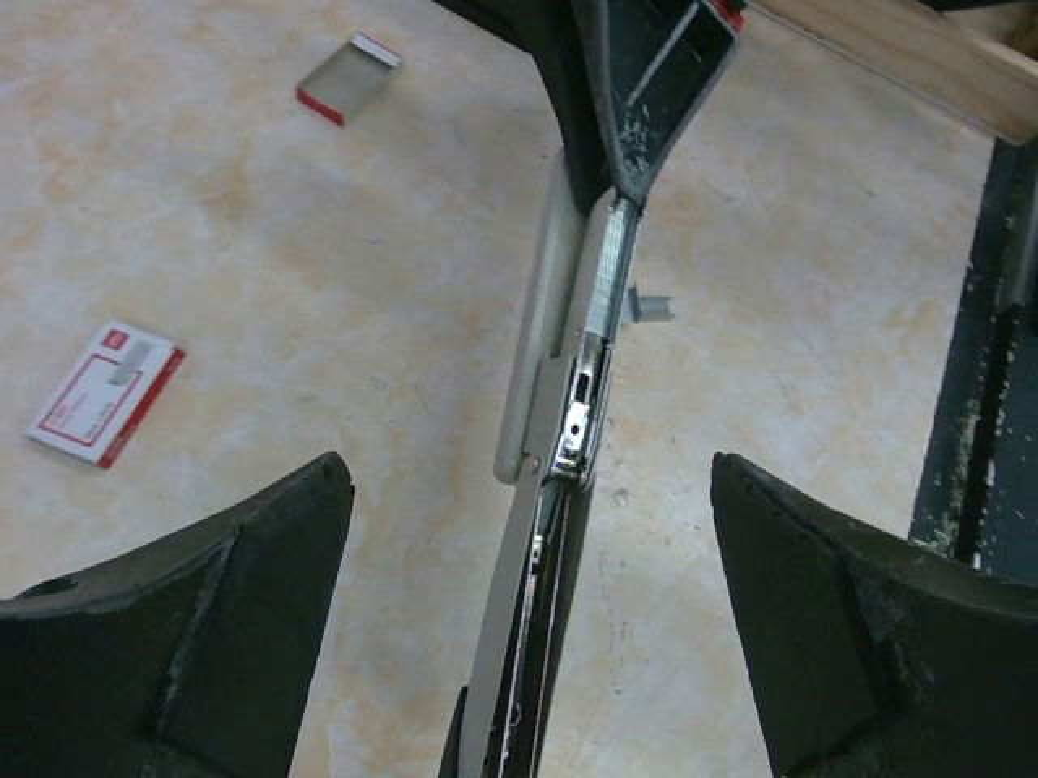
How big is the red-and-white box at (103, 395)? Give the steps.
Real span ≈ 6.7 cm
Endpoints: (66, 451), (146, 333)
Apparent span = √((146 - 66)² + (451 - 333)²) = 143 px
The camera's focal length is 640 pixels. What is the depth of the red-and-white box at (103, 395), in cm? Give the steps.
Distance from the camera = focal length · real span / apparent span = 640 · 6.7 / 143 = 30.0 cm
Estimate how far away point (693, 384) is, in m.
0.381
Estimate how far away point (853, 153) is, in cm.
48.4
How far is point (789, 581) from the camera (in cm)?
10.2
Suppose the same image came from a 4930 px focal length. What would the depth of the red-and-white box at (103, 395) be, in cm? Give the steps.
Distance from the camera = focal length · real span / apparent span = 4930 · 6.7 / 143 = 231.0 cm
